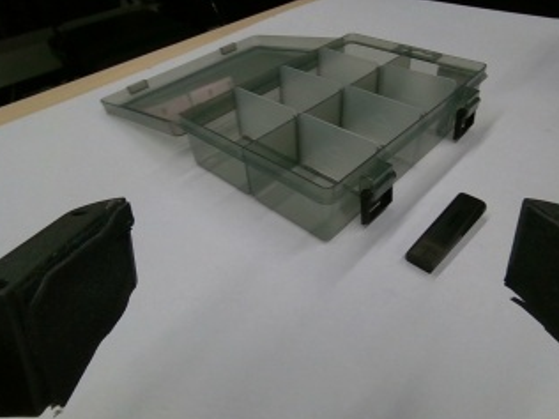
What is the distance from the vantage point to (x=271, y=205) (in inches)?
9.56

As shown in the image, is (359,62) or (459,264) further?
(359,62)

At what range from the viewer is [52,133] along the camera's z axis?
13.16 inches

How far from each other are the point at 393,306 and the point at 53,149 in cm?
28.7

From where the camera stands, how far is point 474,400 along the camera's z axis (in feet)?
0.499

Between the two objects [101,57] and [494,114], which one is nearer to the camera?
[494,114]

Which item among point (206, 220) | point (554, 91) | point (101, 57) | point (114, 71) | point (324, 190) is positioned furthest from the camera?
point (101, 57)

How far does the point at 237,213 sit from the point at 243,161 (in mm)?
36

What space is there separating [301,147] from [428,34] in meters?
0.304

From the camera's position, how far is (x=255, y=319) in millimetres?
188

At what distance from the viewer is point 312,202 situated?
0.696 feet

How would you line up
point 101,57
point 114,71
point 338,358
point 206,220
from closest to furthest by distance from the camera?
point 338,358, point 206,220, point 114,71, point 101,57

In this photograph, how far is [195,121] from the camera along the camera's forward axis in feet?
0.877

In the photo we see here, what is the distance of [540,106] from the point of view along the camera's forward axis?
31.7 cm

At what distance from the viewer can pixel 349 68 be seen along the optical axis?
0.318m

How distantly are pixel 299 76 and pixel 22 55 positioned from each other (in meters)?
1.275

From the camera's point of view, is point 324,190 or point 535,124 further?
point 535,124

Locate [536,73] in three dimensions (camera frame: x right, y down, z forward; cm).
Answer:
(25.1, -13.3, 36.3)

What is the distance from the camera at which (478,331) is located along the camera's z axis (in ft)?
0.571

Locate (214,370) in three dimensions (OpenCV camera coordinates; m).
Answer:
(-0.028, 0.071, 0.170)

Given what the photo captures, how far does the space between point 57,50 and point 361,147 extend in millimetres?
1271

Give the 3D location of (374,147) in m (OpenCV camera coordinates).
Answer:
(0.054, -0.035, 0.218)

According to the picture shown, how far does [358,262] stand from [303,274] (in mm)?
31
